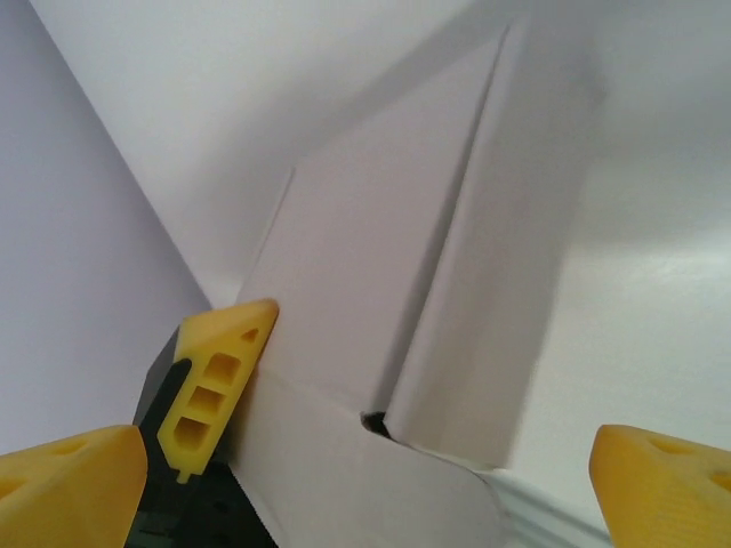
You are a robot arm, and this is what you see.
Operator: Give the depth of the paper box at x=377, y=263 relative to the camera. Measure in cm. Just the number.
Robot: 11
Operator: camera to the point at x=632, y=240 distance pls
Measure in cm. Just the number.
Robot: 14
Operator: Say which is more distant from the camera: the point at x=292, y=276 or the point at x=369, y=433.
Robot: point at x=292, y=276
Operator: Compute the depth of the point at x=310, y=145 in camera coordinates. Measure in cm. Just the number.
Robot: 26
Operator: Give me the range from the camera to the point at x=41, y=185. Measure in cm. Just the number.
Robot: 65
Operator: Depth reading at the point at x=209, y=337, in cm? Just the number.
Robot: 15
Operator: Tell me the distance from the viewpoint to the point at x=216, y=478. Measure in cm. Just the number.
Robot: 17
